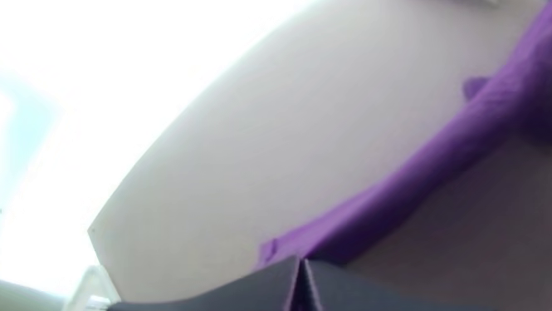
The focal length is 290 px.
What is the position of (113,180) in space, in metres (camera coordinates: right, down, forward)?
(-0.394, 0.050, 0.612)

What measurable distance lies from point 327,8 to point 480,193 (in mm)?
508

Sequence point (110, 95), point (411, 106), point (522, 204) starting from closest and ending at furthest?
point (522, 204), point (411, 106), point (110, 95)

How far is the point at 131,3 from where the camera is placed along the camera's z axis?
0.502 meters

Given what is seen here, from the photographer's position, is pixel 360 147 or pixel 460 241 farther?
pixel 360 147

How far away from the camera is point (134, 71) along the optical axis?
1.970 feet

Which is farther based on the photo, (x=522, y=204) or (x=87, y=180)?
(x=87, y=180)

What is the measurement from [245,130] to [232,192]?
11.3 centimetres

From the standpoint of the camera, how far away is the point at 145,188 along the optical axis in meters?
0.518

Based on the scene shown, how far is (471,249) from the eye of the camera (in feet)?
0.950

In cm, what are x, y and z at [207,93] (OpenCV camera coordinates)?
(-14.4, -13.0, 57.7)

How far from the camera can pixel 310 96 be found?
48.6cm

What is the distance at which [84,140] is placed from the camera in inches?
23.30

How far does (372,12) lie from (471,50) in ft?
0.748

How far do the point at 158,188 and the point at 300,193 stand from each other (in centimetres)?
27.6

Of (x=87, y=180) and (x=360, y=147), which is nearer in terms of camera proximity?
(x=360, y=147)

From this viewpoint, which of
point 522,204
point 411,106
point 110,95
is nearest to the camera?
point 522,204

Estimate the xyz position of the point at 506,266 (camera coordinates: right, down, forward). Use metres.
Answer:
(0.297, 0.135, 0.260)

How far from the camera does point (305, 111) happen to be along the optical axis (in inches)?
18.65

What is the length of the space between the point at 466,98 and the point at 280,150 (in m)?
0.321

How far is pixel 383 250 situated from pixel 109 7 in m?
0.674

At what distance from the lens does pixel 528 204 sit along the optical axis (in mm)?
282

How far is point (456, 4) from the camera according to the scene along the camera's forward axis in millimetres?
497
